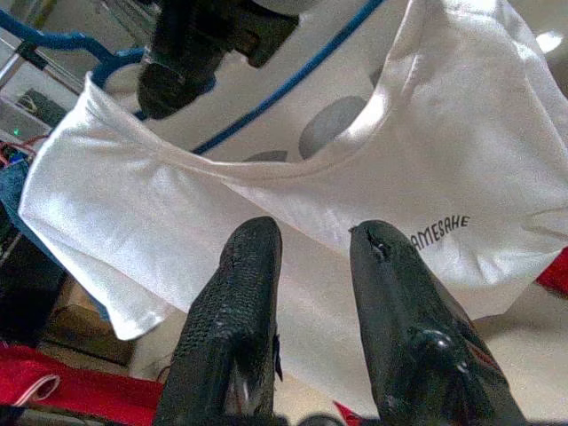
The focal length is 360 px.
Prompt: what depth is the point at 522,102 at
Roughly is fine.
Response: 10 inches

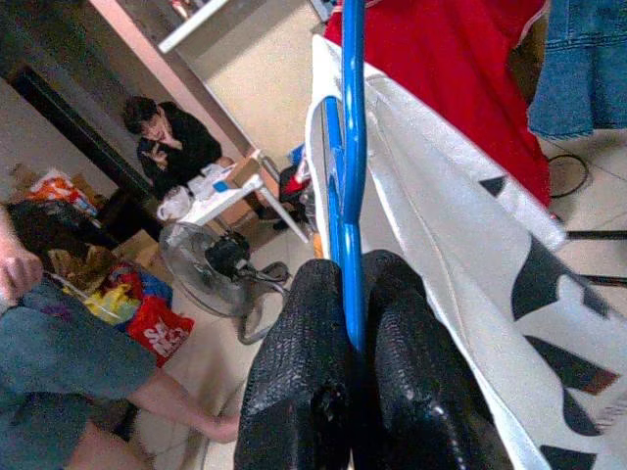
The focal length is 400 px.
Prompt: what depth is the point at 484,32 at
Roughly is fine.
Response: 30 inches

